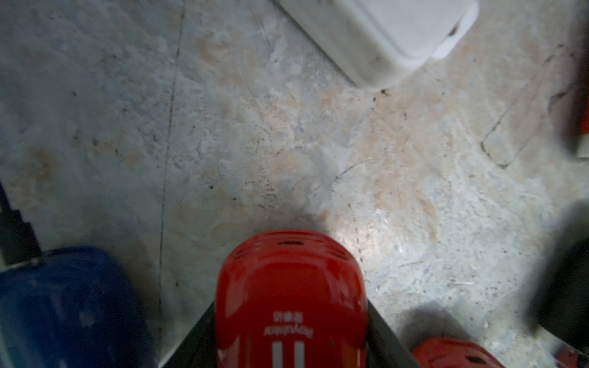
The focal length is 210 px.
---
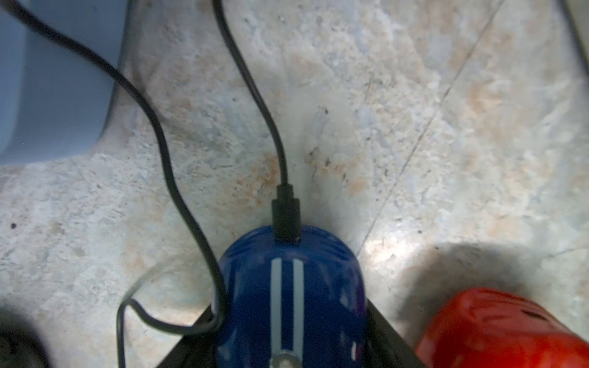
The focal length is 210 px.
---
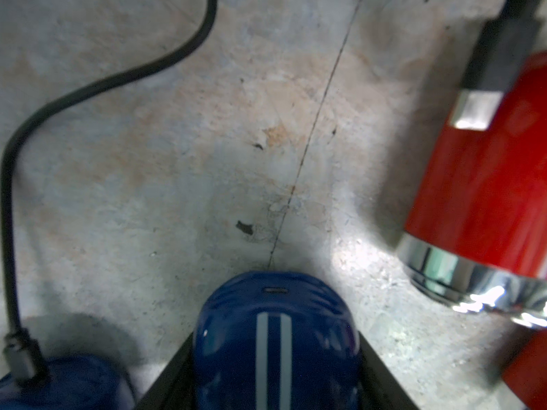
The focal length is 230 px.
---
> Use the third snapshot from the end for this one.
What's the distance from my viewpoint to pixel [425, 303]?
4.1 inches.
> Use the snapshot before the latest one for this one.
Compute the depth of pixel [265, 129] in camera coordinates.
3.1 inches.
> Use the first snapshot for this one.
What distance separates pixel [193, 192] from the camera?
3.4 inches.
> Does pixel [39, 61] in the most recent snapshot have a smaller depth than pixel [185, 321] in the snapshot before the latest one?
Yes.
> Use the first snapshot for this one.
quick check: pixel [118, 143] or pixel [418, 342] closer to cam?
Pixel [118, 143].
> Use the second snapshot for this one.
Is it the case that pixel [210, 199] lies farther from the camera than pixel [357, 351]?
Yes.
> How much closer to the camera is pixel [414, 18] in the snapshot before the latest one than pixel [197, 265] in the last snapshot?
0.9 inches.
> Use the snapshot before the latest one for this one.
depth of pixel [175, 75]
3.0 inches.
